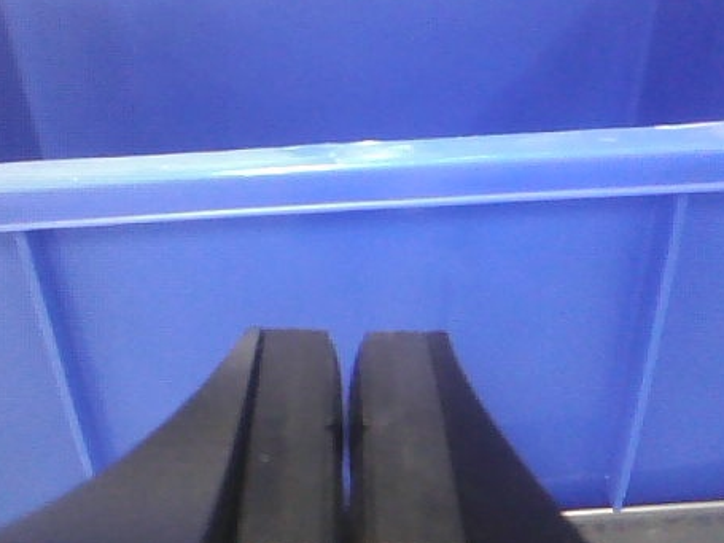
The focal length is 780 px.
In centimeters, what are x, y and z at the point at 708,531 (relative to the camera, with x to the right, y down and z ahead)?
(13.4, 10.0, 32.6)

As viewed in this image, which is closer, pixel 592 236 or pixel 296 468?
pixel 296 468

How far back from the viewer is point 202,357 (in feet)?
0.87

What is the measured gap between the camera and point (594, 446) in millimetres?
303

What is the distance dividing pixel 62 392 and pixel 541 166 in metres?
0.17

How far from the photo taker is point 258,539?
8.0 cm

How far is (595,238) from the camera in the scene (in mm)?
249

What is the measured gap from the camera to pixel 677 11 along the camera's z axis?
49.6 cm

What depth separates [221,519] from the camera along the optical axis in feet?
0.25

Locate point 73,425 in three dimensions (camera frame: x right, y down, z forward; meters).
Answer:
(-0.097, 0.052, 0.265)

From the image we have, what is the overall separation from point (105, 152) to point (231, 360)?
1.599 feet

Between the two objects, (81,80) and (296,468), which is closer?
(296,468)

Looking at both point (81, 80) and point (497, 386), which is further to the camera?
point (81, 80)

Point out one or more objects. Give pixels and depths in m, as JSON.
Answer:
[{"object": "bin", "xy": [338, 171], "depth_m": 0.218}]

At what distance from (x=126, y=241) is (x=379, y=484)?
16.9 cm

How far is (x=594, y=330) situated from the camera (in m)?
0.27

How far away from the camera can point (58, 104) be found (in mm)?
534
